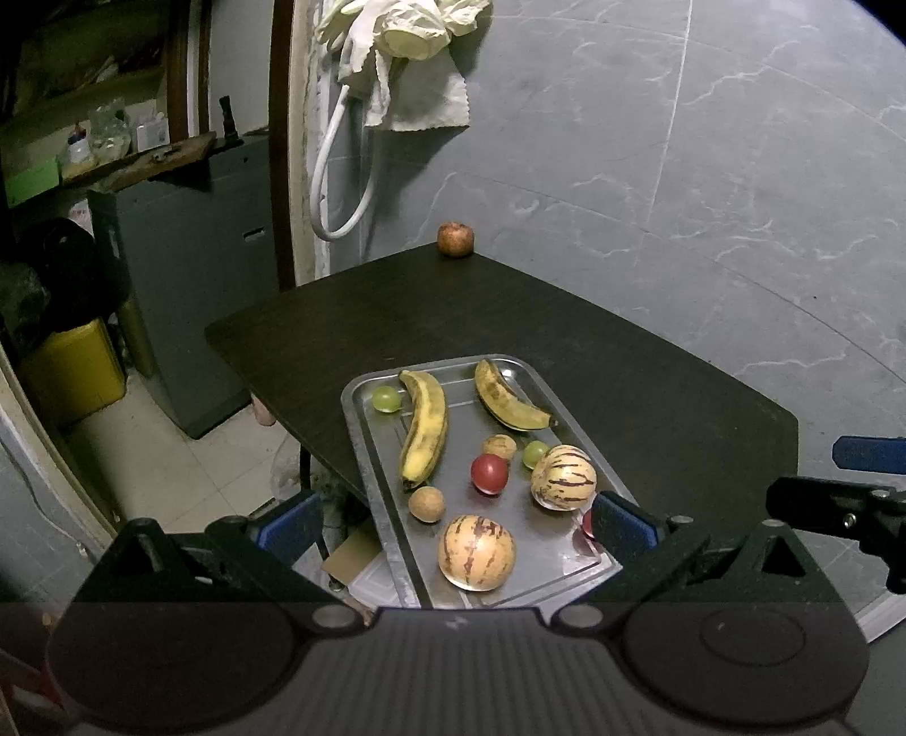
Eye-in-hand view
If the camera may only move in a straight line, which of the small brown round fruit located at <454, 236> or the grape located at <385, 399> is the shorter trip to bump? The grape.
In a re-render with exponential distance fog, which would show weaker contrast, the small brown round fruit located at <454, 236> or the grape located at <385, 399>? The small brown round fruit.
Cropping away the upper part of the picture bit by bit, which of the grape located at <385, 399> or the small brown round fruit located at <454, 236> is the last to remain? The grape.
